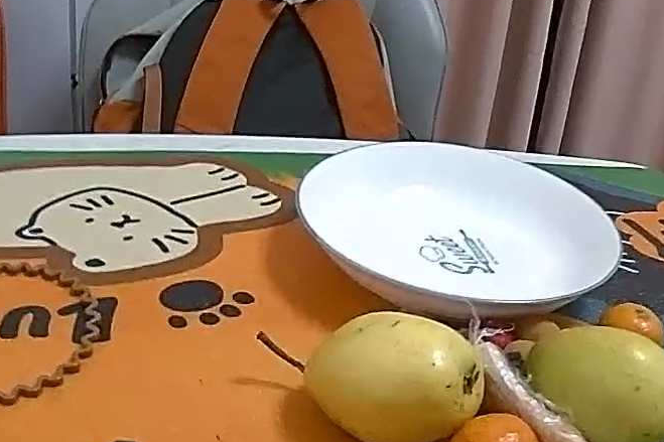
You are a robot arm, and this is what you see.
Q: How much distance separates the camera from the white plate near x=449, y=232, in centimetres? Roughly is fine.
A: 51
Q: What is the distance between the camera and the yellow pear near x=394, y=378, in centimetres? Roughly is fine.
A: 31
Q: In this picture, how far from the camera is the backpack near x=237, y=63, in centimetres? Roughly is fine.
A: 82
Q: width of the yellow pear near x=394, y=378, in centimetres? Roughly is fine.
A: 6
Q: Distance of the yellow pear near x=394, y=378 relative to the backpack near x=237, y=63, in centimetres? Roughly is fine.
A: 61
